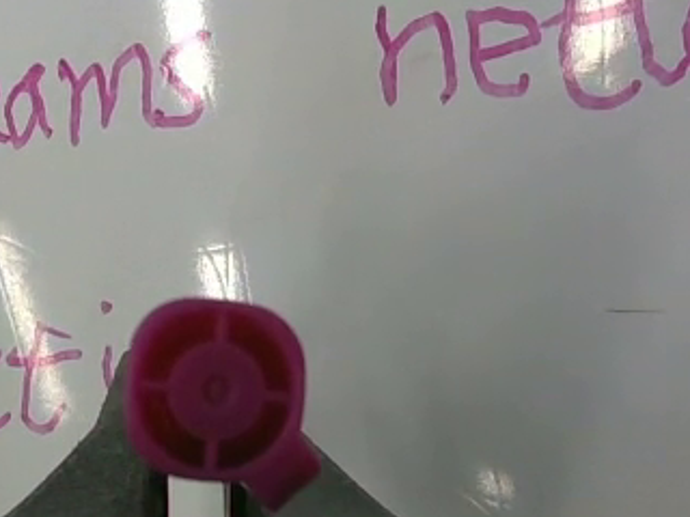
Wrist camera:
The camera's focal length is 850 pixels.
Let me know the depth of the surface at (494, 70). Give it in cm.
18.8
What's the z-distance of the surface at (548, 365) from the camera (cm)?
19.4
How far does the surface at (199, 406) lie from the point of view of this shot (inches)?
2.7
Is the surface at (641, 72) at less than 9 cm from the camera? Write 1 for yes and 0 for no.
0
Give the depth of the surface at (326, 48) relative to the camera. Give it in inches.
7.6
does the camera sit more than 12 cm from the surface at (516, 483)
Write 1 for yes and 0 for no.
1
